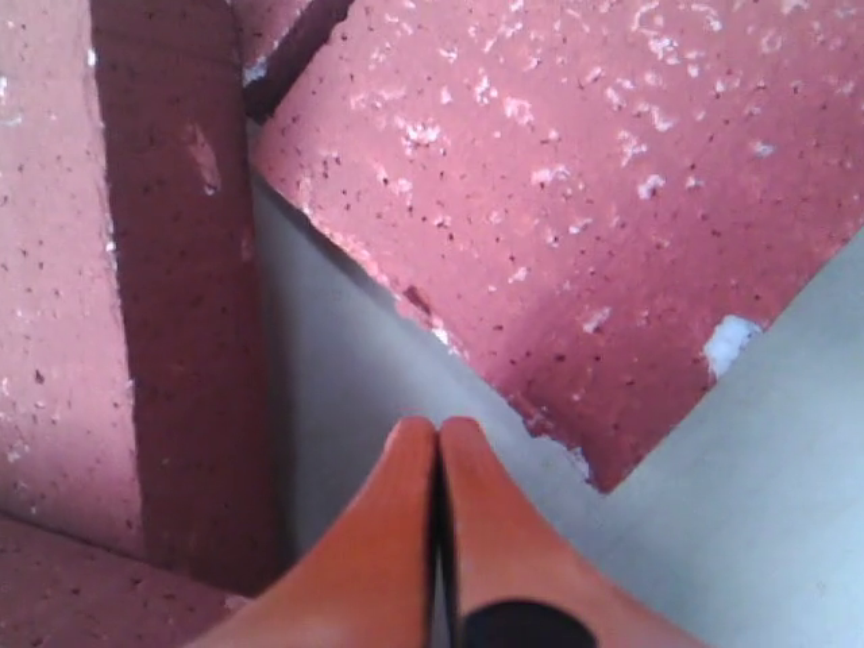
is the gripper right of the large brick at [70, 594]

yes

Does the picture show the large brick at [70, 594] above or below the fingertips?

below

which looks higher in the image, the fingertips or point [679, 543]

the fingertips

